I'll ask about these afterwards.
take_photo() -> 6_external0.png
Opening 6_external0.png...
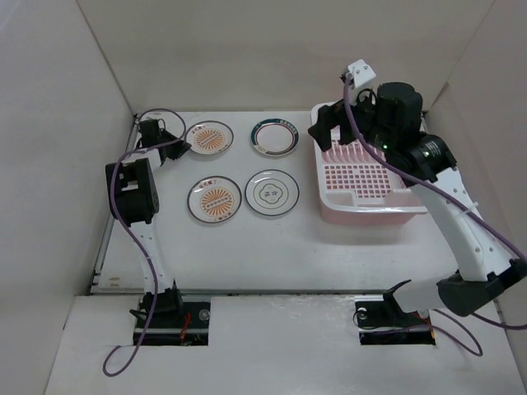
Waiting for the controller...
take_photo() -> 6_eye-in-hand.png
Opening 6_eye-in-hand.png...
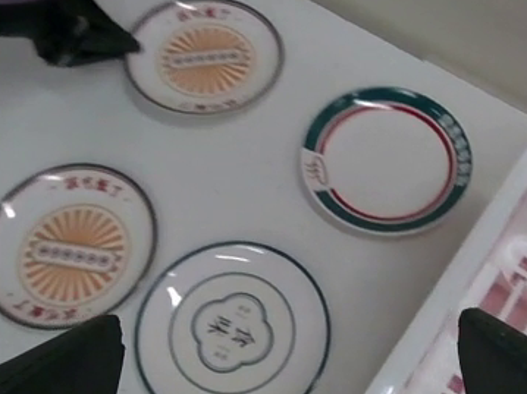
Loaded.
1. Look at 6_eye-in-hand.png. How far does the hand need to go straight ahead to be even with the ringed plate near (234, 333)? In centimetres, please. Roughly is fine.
21 cm or so.
